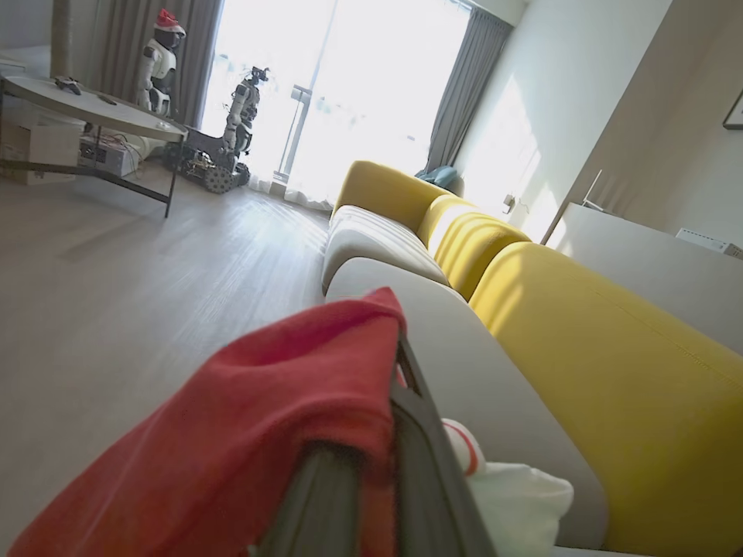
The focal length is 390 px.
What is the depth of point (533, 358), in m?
1.156
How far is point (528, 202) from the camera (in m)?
2.176
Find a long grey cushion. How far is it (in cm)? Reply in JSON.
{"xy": [484, 395], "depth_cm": 88.9}
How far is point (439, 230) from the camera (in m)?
2.412
